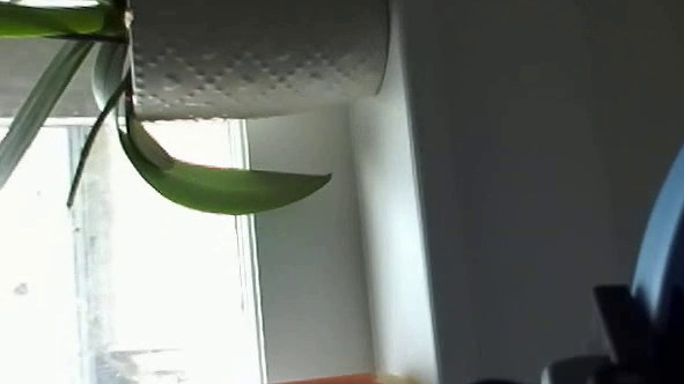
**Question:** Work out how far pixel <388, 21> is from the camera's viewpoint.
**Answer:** About 37.5 centimeters.

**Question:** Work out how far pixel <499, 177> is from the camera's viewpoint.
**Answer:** About 35.7 centimeters.

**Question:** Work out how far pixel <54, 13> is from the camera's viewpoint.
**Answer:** About 35.7 centimeters.

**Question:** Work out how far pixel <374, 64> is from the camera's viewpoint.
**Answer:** About 37.9 centimeters.

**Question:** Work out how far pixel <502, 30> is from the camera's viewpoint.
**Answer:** About 37.6 centimeters.

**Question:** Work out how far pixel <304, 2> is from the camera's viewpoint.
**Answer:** About 36.3 centimeters.

